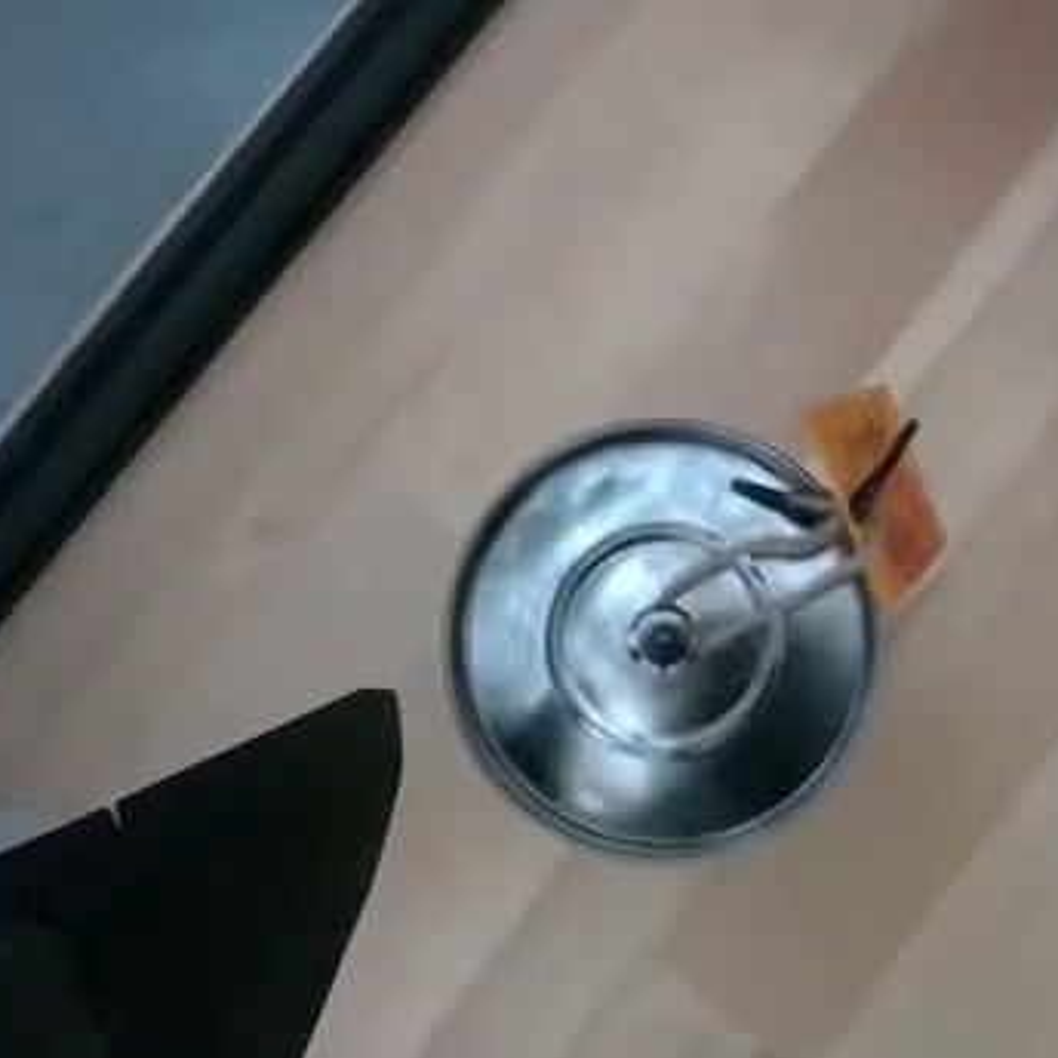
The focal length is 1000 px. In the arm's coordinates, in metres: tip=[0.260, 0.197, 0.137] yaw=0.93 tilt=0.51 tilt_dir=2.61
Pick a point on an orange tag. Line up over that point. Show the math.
Orange tag: at (908, 536)
Spot straight below the gripper: (743, 731)
Offset right in the picture ≈ 0.030 m
Offset up in the picture ≈ 0.034 m
Picture right, in the arm's axes = (cos(yaw), sin(yaw)) = (cos(0.93), sin(0.93)) = (0.598, 0.802)
Picture up, in the arm's axes = (-sin(yaw), cos(yaw)) = (-0.802, 0.598)
Move = offset right × picture right + offset up × picture up = 0.030 × (0.598, 0.802) + 0.034 × (-0.802, 0.598) = (-0.009, 0.044) m
Goal = tip + move = (0.260, 0.197) + (-0.009, 0.044) = (0.251, 0.241) m
Distance to move = √((-0.009)² + 0.044²) = 0.045 m
Lined up before moving (within 0.02 m)? 0.045 ≥ 0.02, so no
